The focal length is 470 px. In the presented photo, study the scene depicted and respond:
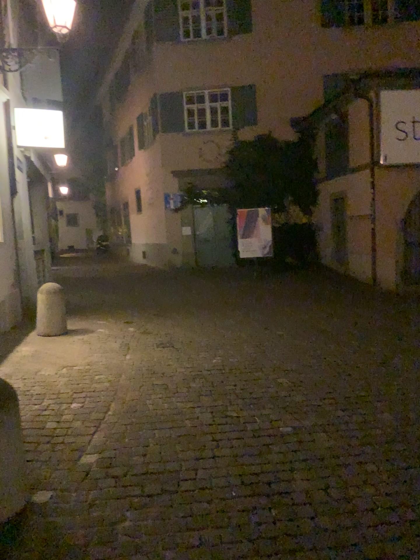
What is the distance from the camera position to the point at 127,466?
2.81 metres

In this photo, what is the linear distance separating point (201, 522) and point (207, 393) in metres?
1.74

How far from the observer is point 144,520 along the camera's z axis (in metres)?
2.29

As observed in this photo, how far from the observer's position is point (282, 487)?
8.44 feet

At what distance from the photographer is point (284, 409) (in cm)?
368

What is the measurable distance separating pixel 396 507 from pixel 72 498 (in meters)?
1.70

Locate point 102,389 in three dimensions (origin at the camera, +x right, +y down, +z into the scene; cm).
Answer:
(-93, 102, 409)

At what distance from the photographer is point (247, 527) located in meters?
2.24

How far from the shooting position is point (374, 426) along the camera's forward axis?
337 cm

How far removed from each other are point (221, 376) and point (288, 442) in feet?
4.52

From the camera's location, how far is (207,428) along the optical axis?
333 centimetres

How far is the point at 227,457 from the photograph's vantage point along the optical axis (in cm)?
292

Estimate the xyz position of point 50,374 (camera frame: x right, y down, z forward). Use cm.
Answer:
(-154, 97, 452)

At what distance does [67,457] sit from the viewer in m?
2.92

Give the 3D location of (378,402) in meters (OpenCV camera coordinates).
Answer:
(1.38, 1.05, 3.80)
